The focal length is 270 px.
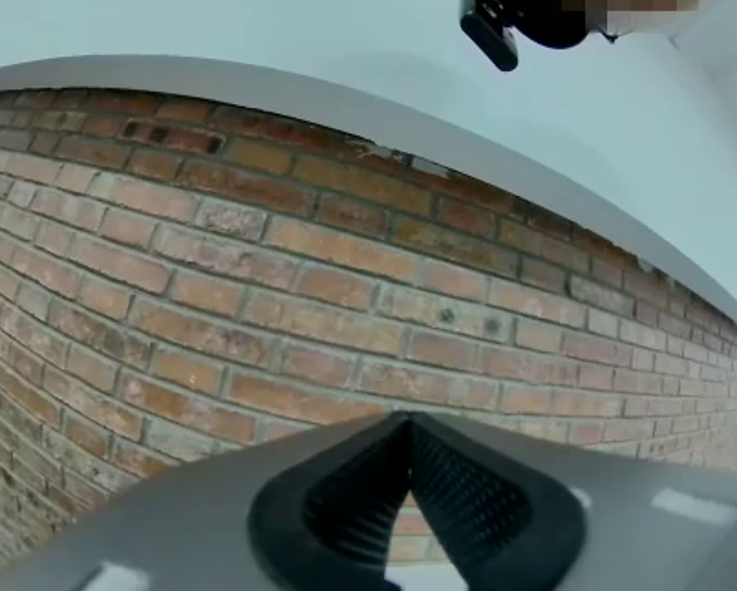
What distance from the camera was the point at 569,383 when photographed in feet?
1.41

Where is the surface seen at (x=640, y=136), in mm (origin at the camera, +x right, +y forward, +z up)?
(532, 338, 319)

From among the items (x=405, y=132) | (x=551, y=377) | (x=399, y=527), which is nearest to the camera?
(x=405, y=132)

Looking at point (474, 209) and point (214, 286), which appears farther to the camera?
point (474, 209)

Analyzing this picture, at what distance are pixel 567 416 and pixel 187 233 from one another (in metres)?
0.73

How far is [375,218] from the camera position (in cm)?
41.2

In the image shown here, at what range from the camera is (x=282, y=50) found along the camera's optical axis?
0.27m

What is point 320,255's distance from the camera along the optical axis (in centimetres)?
40.0

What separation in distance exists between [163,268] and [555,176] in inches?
22.93

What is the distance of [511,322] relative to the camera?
0.42 meters

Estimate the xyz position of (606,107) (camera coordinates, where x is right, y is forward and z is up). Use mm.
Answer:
(428, 330, 352)

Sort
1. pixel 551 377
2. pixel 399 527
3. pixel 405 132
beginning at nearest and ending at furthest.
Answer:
pixel 405 132 → pixel 399 527 → pixel 551 377

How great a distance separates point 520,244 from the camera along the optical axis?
0.44m

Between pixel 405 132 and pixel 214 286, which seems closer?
pixel 405 132

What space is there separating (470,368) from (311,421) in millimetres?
254

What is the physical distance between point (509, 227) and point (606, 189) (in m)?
0.17

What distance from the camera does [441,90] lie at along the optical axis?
0.29 meters

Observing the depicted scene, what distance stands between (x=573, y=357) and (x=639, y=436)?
345mm

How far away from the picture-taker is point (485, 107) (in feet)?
0.96

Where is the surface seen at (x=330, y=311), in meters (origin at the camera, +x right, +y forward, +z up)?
(-0.055, 0.394, -0.024)

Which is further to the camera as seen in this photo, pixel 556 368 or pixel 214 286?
pixel 556 368

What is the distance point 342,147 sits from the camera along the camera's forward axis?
16.32 inches

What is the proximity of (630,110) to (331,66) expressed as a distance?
58.7 cm
